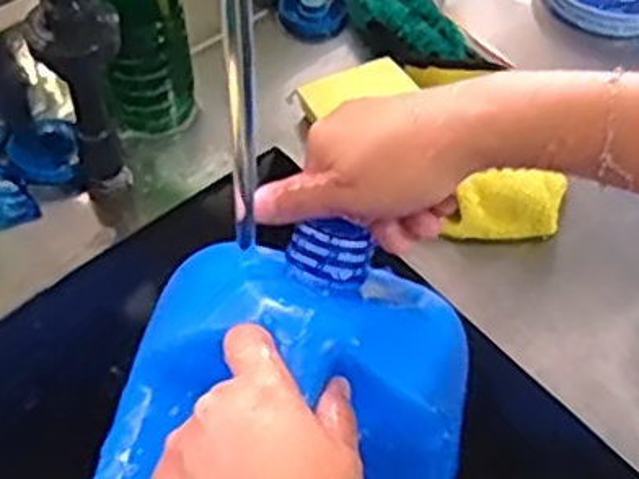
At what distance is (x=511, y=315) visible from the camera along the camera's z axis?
0.608 m

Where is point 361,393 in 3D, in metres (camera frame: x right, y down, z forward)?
(0.019, 0.069, 0.428)

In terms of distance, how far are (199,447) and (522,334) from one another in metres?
0.300

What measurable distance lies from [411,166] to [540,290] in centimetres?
25.0

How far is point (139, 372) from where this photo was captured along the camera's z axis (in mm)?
470

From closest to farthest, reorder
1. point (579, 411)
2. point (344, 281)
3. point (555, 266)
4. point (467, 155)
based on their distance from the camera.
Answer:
point (467, 155), point (344, 281), point (579, 411), point (555, 266)

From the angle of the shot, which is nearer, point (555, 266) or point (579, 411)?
point (579, 411)

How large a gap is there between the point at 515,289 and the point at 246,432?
0.310 metres

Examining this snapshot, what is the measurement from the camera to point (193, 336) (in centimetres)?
43.9

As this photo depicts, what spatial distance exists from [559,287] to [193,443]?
0.341 m

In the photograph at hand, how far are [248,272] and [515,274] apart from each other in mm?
240

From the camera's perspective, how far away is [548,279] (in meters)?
0.628

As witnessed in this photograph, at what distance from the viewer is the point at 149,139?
27.10 inches

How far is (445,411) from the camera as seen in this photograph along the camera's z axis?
464 mm

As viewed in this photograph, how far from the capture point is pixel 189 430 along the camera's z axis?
365mm

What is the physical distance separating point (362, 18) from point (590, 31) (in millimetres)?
194

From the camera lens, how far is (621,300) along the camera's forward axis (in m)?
0.619

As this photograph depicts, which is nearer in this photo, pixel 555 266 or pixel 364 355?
pixel 364 355

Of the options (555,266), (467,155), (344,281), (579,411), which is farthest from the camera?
(555,266)

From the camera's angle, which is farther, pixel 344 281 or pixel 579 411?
pixel 579 411

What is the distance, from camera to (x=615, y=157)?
37.4cm

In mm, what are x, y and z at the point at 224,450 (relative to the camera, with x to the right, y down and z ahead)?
(-34, 76, 352)

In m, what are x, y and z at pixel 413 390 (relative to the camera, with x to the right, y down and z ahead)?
(0.044, 0.070, 0.442)
